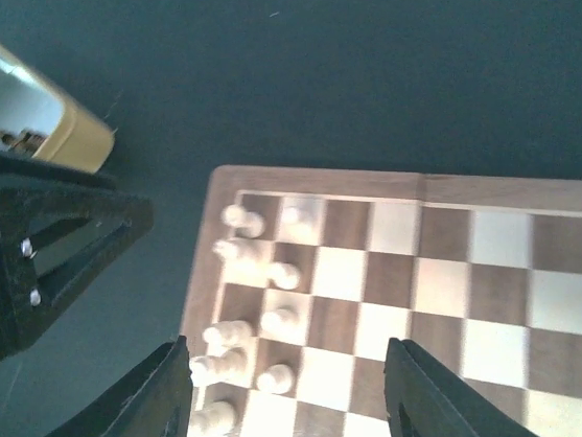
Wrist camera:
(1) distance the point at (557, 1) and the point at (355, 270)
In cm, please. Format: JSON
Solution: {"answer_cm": 23.0}
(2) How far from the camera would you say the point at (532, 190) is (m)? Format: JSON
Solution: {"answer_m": 0.231}
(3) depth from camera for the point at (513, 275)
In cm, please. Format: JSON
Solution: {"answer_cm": 22.3}
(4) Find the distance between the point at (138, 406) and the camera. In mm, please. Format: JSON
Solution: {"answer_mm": 63}
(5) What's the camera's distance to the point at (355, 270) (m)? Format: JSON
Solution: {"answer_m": 0.246}
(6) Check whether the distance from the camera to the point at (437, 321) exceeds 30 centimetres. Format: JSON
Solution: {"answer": false}
